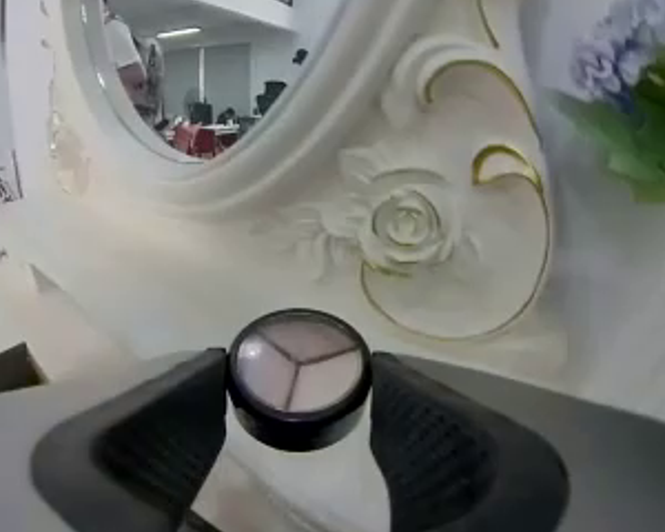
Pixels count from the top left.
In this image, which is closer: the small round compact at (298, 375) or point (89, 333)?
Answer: small round compact at (298, 375)
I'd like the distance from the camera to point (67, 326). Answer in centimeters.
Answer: 34
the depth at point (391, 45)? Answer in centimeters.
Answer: 16
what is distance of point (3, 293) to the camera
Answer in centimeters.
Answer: 35
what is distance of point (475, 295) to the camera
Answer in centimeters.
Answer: 20
